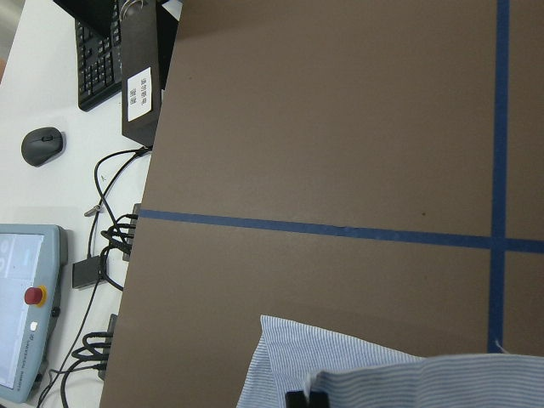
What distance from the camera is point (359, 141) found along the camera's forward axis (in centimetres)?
38.8

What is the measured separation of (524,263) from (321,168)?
0.633ft

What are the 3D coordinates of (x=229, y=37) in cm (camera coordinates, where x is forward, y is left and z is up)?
(50.5, 5.5, 21.2)

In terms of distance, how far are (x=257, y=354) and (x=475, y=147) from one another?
274 mm

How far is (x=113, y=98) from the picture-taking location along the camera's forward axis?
75.8cm

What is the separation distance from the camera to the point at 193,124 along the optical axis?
1.635 ft

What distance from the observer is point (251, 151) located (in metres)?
0.447

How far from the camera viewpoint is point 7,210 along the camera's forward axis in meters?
0.838

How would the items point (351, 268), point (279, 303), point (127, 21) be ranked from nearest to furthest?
point (351, 268)
point (279, 303)
point (127, 21)

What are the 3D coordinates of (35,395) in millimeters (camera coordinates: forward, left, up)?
(664, 404, -328)

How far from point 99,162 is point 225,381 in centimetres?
50.3

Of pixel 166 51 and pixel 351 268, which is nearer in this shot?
pixel 351 268

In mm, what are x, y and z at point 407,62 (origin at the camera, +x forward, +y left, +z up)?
(384, -131, 137)

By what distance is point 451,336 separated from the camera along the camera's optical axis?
312 mm

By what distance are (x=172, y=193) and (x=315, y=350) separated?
25.6 cm

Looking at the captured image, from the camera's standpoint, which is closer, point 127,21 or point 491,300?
point 491,300

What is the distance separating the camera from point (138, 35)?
0.659 m

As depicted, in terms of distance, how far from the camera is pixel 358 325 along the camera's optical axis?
1.139 ft

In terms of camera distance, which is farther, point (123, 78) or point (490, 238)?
point (123, 78)

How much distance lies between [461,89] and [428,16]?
0.290 feet

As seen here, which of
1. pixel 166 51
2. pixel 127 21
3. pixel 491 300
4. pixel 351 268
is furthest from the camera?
pixel 127 21

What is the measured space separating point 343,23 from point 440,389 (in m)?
0.364

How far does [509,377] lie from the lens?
10.45 inches
